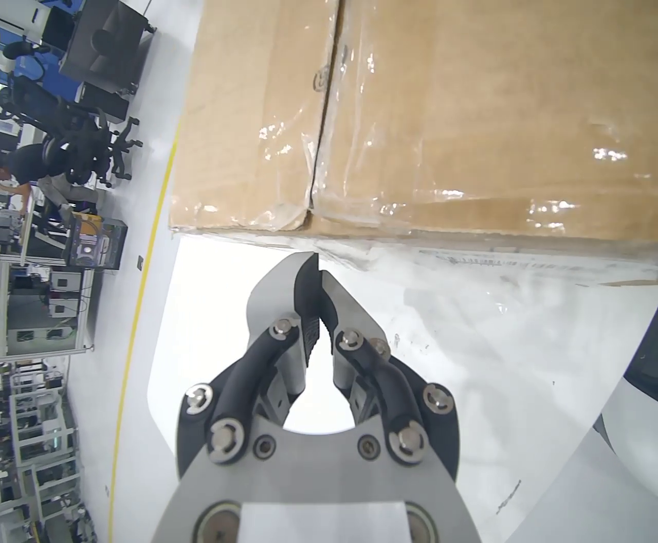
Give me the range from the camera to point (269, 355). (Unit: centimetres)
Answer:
8 cm
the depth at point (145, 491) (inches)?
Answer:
76 in
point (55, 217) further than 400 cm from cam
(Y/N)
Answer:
N
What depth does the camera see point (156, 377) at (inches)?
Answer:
21 in
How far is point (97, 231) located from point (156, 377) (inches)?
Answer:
100 in
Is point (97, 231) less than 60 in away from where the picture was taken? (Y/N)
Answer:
N
